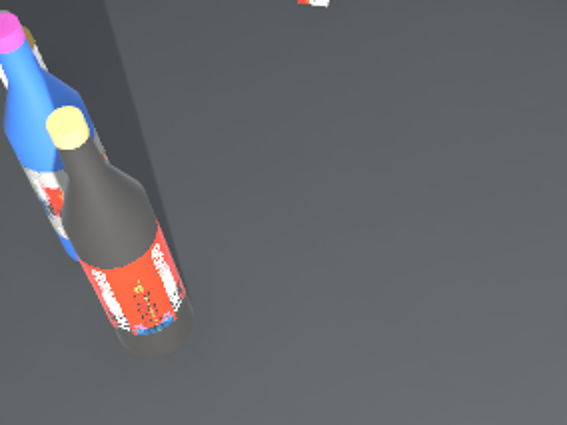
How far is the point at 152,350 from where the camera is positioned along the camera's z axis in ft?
3.961

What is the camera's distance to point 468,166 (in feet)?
4.237

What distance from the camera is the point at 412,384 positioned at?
3.801 feet

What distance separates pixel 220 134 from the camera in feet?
4.485
